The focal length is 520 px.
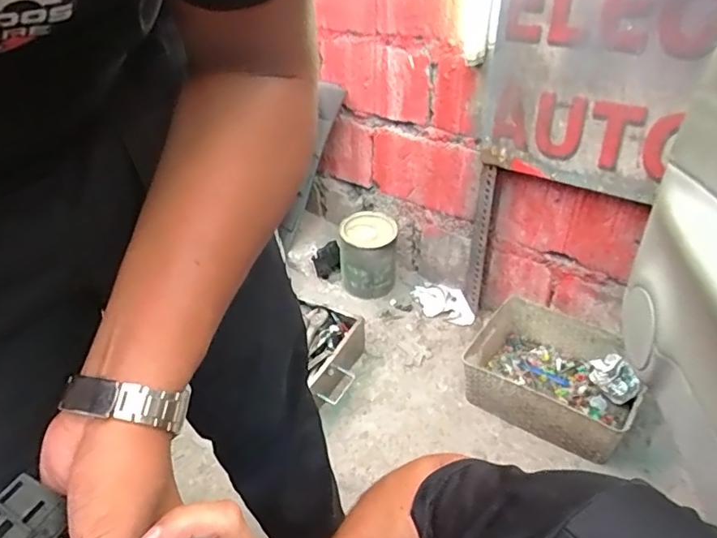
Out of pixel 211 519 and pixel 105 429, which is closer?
pixel 211 519

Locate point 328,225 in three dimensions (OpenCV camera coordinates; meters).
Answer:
(-0.103, -0.143, 1.721)

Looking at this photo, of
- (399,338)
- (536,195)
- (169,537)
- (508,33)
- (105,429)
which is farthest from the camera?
(399,338)

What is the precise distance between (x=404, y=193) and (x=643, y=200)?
0.66 metres

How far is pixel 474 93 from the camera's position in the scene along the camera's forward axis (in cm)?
122.4

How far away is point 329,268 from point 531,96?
73.1 centimetres

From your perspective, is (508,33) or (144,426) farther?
(508,33)

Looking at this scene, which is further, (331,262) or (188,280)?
(331,262)

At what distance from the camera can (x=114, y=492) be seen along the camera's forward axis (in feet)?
0.77

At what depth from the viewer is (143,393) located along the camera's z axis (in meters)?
0.26

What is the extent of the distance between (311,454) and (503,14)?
3.012ft

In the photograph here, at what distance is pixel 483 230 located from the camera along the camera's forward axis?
4.454 ft

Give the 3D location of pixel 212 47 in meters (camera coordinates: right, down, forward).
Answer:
(-0.087, -0.131, 0.308)

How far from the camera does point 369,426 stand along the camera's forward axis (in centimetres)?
117.3

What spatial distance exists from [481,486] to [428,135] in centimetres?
113.7

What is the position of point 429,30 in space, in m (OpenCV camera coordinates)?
(0.163, -0.555, 1.248)

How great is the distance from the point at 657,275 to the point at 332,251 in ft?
3.26

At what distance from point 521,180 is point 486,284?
333mm

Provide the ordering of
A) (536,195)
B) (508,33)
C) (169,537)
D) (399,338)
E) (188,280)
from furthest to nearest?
(399,338) → (536,195) → (508,33) → (188,280) → (169,537)

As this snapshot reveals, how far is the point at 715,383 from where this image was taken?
0.59 metres

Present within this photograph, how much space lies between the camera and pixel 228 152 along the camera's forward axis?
11.43 inches

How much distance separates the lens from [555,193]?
119.7cm

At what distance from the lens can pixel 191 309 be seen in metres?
0.28
